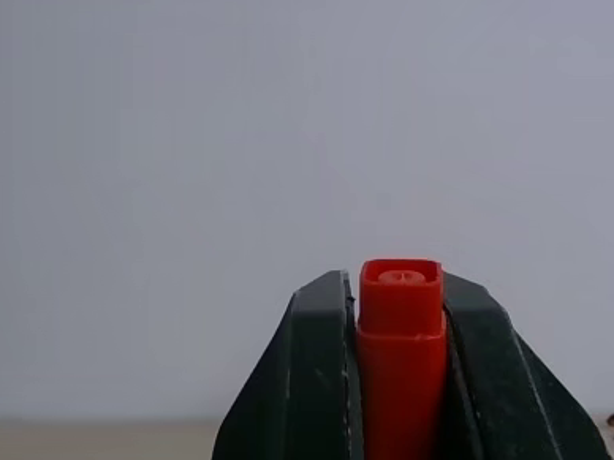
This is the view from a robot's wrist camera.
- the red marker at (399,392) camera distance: 0.07 m
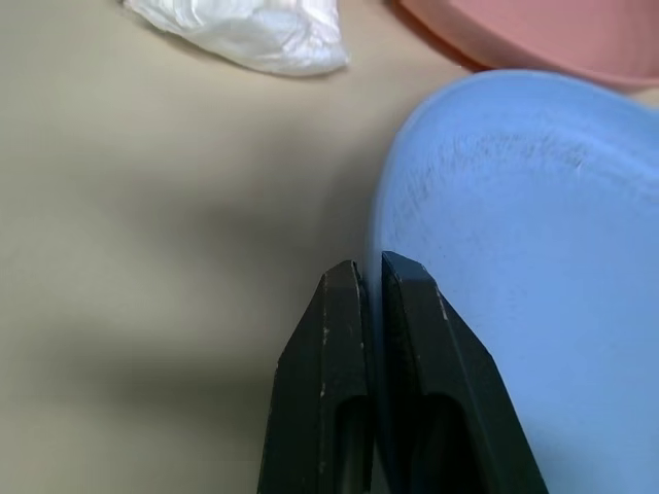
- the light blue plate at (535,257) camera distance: 0.14 m
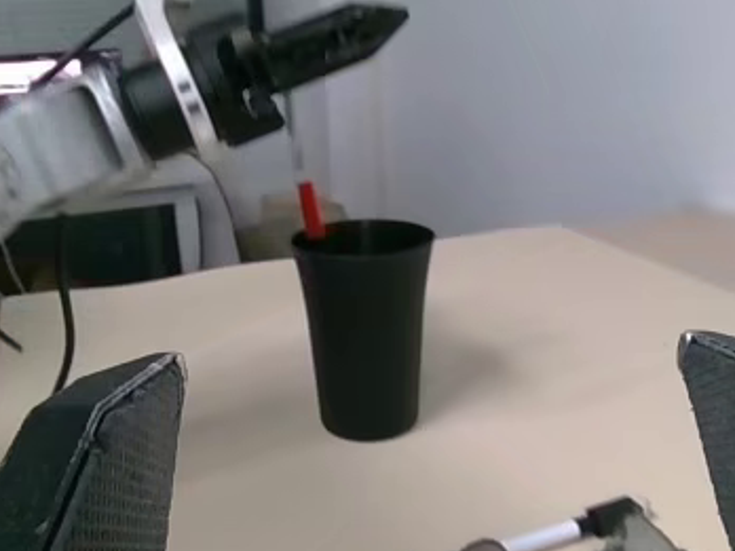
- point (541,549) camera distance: 0.38 m
